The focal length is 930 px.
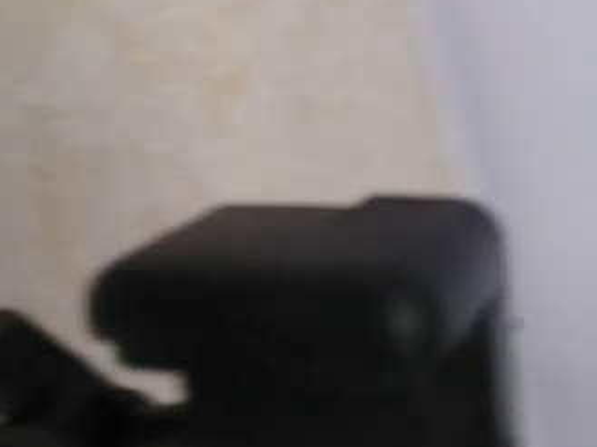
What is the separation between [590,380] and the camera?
0.583 meters

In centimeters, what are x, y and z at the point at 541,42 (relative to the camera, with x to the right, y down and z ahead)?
(15.8, -11.7, 58.9)

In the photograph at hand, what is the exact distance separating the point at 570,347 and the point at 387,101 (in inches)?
7.86

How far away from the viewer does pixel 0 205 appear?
327mm

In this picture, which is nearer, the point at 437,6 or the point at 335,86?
the point at 335,86

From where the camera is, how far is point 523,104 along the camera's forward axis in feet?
1.966

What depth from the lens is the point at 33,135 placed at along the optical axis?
1.134 feet

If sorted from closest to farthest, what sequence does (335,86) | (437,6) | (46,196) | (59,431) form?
(59,431) < (46,196) < (335,86) < (437,6)

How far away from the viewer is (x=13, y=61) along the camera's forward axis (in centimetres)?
34.6

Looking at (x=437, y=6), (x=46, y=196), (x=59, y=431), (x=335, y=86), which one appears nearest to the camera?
(x=59, y=431)

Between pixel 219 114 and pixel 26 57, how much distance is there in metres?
0.109

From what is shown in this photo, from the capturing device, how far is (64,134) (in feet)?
1.175

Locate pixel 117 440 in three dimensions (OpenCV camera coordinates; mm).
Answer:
(-31, 37, 155)

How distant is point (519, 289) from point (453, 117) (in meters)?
0.124

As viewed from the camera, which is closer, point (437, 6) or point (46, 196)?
point (46, 196)

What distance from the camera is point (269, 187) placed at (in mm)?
451

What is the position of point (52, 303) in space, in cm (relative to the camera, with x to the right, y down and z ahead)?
(-9.0, 3.0, 33.4)

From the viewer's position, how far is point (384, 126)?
21.62 inches

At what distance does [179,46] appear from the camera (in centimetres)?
42.4

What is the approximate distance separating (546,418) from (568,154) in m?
0.174

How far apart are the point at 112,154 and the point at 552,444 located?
14.73 inches

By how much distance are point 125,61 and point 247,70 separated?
8.3 centimetres
